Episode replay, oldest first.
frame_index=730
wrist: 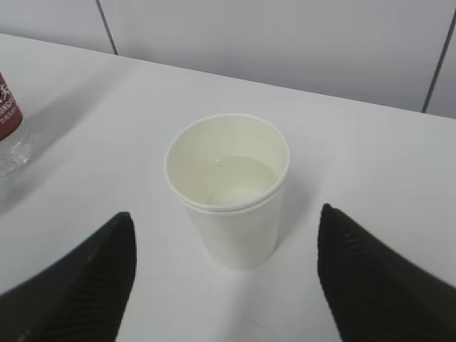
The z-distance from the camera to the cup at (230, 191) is 29.3 cm.
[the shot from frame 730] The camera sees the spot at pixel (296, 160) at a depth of 31.3 cm.
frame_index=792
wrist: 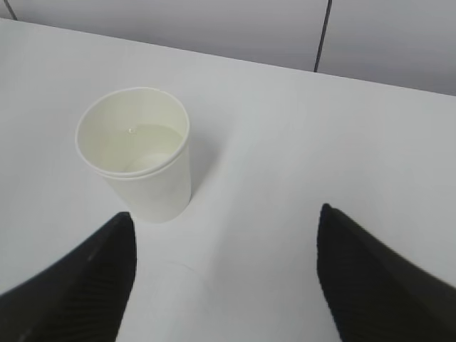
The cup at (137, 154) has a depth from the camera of 31.0 cm.
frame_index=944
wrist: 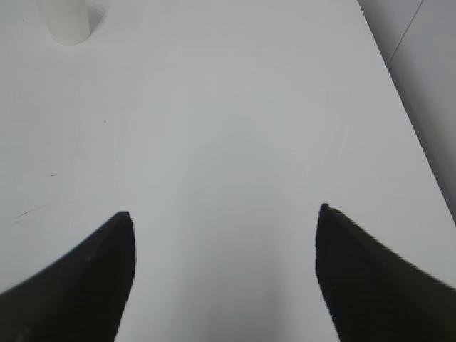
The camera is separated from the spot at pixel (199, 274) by 32.0 cm.
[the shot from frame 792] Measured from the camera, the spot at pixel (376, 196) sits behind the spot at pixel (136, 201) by 4.3 cm.
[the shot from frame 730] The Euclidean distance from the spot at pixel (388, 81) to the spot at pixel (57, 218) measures 34.5 cm.
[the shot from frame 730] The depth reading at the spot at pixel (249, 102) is 38.1 cm.
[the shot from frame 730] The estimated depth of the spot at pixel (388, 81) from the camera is 36.7 cm.
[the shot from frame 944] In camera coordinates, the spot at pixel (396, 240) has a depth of 35.7 cm.
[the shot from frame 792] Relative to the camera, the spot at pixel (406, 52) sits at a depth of 37.9 cm.
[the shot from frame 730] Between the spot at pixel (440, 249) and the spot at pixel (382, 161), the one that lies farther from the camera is the spot at pixel (382, 161).
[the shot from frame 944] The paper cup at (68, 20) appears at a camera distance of 47.3 cm.
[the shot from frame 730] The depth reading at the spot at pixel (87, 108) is 41.3 cm.
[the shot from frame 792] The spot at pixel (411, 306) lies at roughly 7.0 cm from the camera.
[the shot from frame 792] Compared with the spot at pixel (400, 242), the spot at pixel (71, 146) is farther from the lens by 7.1 cm.
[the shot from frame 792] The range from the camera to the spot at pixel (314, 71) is 42.6 cm.
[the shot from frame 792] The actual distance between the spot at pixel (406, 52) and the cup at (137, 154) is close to 30.1 cm.
